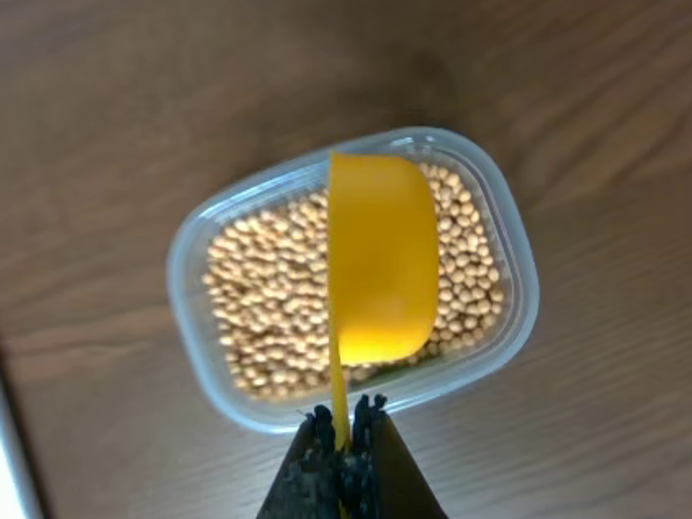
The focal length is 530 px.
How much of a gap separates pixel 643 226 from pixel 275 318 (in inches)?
8.24

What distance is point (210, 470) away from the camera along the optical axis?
319 mm

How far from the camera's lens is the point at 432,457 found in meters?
0.31

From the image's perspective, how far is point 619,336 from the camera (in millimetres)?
299

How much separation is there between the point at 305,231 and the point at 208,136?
0.11 meters

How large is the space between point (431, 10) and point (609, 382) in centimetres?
23.4

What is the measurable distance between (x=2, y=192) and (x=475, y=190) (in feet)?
0.95

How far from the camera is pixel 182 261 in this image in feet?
0.80

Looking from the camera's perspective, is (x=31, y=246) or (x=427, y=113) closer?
(x=427, y=113)

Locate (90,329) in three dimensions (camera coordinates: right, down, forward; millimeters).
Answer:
(-159, 44, 324)

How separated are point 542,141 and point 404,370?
6.10 inches

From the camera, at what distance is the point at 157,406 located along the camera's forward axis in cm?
32.2

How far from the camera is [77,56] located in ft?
1.06

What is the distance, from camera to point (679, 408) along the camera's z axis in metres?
0.30

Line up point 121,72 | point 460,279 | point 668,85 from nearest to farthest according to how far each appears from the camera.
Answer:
point 460,279 < point 668,85 < point 121,72

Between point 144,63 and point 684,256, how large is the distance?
332mm

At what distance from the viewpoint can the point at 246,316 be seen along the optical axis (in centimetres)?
25.9

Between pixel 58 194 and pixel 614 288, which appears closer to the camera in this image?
pixel 614 288

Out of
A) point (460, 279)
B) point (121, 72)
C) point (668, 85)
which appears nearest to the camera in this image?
point (460, 279)

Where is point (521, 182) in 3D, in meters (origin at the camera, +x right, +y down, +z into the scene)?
(0.099, -0.043, 0.303)

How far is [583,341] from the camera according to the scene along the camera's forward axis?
301mm

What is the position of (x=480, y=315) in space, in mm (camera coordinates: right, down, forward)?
(61, 26, 245)

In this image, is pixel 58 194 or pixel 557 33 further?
pixel 58 194
